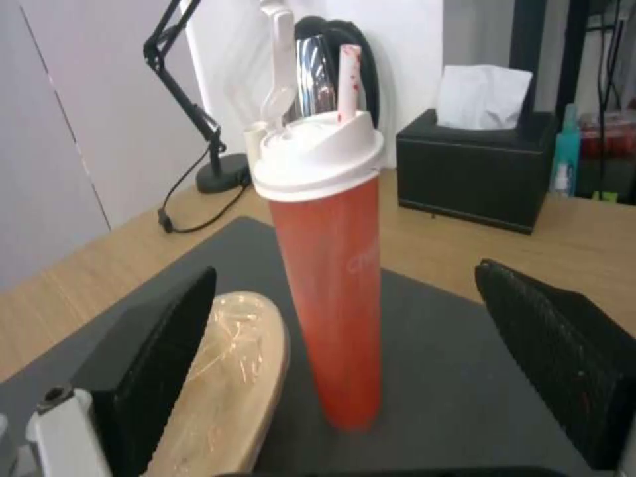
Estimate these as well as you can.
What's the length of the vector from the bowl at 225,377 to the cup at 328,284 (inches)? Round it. 6 inches
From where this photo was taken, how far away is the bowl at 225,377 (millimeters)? 302 millimeters
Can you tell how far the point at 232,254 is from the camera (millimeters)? 529 millimeters
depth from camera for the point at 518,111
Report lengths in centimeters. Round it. 44 centimeters
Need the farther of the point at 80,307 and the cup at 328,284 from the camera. The point at 80,307
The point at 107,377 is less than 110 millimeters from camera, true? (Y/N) Y
